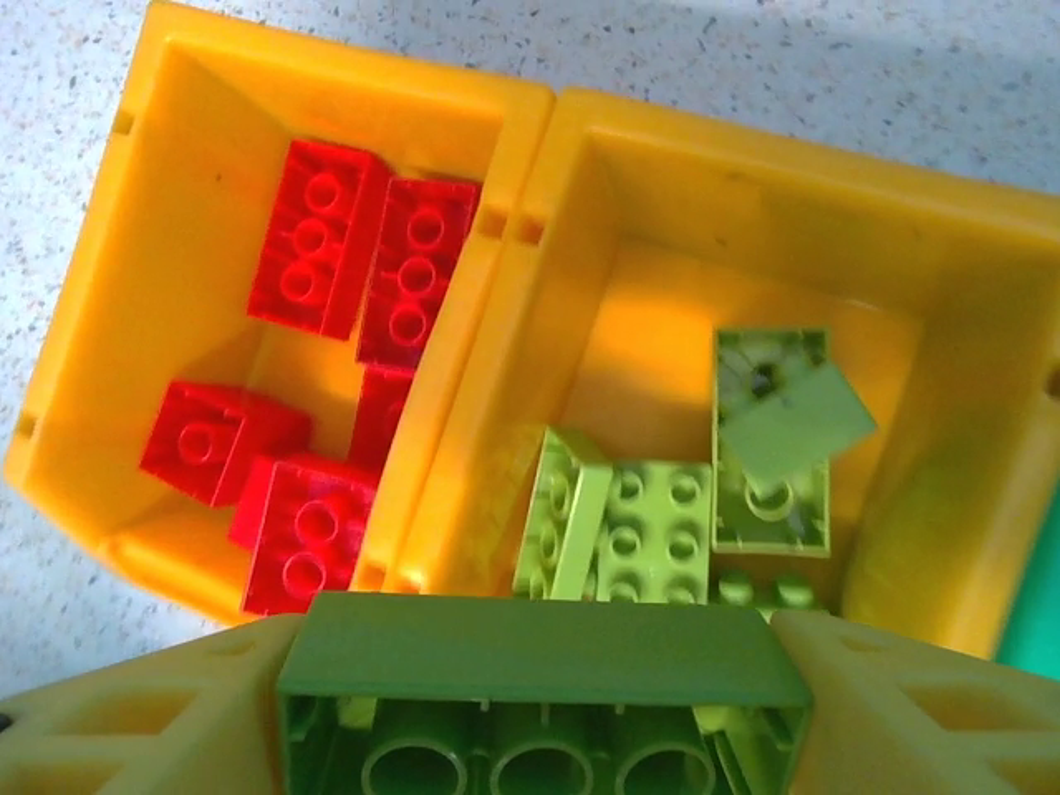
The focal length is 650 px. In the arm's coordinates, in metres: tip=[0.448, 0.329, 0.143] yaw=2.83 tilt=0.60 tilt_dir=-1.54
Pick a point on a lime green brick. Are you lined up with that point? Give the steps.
Lime green brick: pixel (572, 479)
Going straight down, the gripper lands at: (542, 644)
Error right in the image ≈ -0.011 m (measured in the arm's xy plane; from this camera angle, the point appears right of the landing spot)
Error up in the image ≈ 0.023 m
Image right, in the arm's axes = (cos(yaw), sin(yaw)) = (cos(2.83), sin(2.83)) = (-0.952, 0.307)
Image up, in the arm's axes = (-sin(yaw), cos(yaw)) = (-0.307, -0.952)
Move = error right · image right + error up · image up = -0.011 · (-0.952, 0.307) + 0.023 · (-0.307, -0.952) = (0.003, -0.025) m
Target = tip + move = (0.448, 0.329) + (0.003, -0.025) = (0.451, 0.304) m
Length of the move = √(0.003² + (-0.025)²) = 0.025 m
Lined up (within 0.02 m)? 0.025 ≥ 0.02, so no
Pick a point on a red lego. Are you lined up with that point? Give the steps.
Red lego: pixel (318, 249)
Going straight down, the gripper lands at: (542, 644)
Error right in the image ≈ -0.100 m
Error up in the image ≈ 0.100 m
Image right, in the arm's axes = (cos(yaw), sin(yaw)) = (cos(2.83), sin(2.83)) = (-0.952, 0.307)
Image up, in the arm's axes = (-sin(yaw), cos(yaw)) = (-0.307, -0.952)
Move = error right · image right + error up · image up = -0.100 · (-0.952, 0.307) + 0.100 · (-0.307, -0.952) = (0.065, -0.126) m
Target = tip + move = (0.448, 0.329) + (0.065, -0.126) = (0.513, 0.203) m
Length of the move = √(0.065² + (-0.126)²) = 0.142 m
Lined up (within 0.02 m)? 0.142 ≥ 0.02, so no
